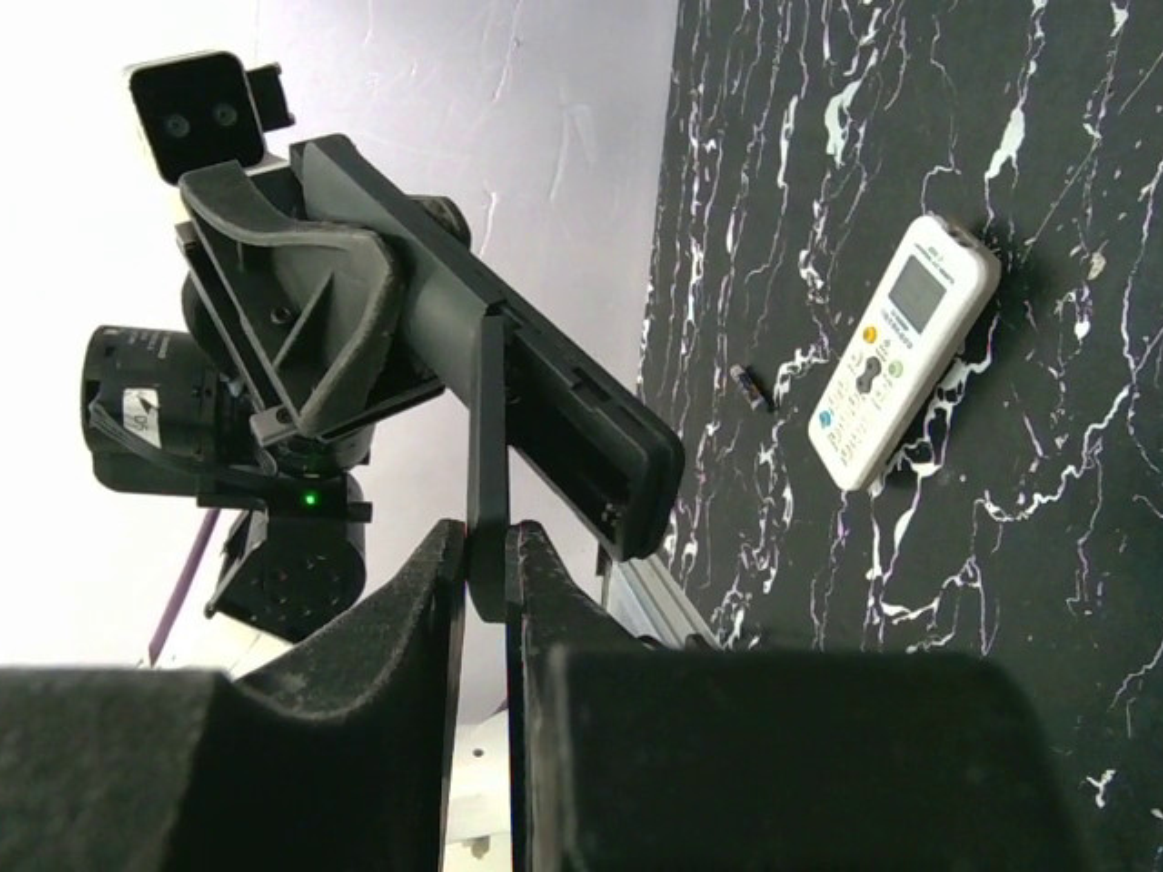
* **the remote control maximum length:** 0.13 meters
